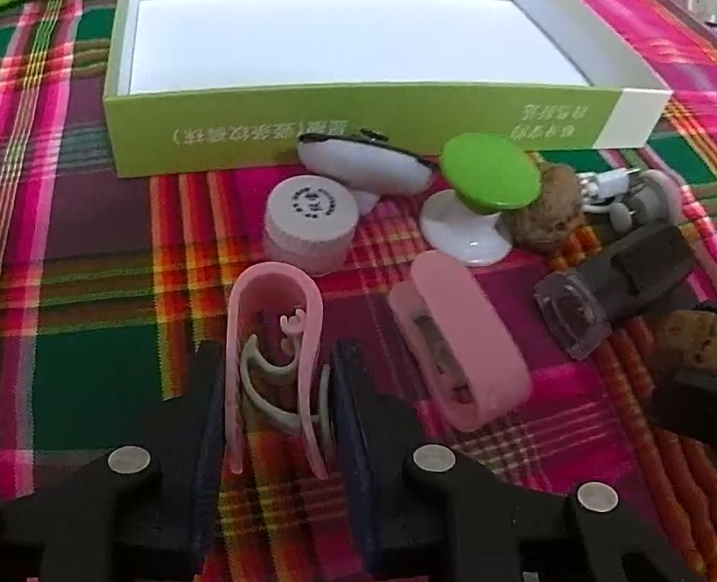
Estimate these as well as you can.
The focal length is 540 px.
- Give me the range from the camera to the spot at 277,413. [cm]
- 11.5 cm
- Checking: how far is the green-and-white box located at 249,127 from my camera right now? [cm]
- 16.9 cm
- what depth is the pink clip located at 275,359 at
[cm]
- 12.7 cm
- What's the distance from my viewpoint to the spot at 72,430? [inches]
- 4.9 in
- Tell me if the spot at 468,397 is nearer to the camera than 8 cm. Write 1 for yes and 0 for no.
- 0
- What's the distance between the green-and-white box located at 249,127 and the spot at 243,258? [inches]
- 1.7 in
